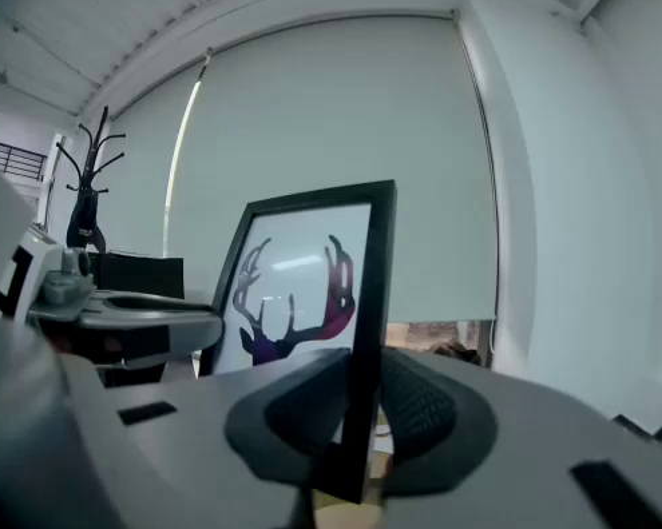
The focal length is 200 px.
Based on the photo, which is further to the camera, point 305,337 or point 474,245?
point 474,245

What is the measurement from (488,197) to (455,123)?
0.372 m

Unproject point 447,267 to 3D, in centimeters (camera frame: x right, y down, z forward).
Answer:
(44.8, 1.9, 70.4)

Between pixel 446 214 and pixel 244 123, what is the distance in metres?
1.056

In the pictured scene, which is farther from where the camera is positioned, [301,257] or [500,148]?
[500,148]

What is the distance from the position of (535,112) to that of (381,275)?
3.234 feet

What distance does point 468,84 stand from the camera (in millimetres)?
631

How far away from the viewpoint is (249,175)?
2.842 ft

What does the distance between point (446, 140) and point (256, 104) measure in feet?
3.126

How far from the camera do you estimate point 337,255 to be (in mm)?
133

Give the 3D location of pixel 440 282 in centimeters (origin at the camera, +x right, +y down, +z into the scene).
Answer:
(42.1, 7.7, 71.1)

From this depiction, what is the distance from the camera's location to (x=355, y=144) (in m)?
0.763

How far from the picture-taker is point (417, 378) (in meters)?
0.074

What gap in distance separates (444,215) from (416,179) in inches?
7.32

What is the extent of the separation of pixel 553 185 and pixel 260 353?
0.923 m

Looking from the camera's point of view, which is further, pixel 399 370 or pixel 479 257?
pixel 479 257

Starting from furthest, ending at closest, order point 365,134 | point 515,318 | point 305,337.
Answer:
point 365,134 > point 515,318 > point 305,337

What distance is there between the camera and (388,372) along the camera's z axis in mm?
97

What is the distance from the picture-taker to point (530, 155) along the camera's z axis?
435mm

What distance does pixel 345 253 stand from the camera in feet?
0.430

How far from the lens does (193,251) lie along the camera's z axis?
3.108ft

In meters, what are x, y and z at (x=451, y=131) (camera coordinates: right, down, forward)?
(0.509, -0.583, 0.672)

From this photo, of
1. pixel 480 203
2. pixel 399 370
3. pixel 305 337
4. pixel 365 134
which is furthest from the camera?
pixel 365 134
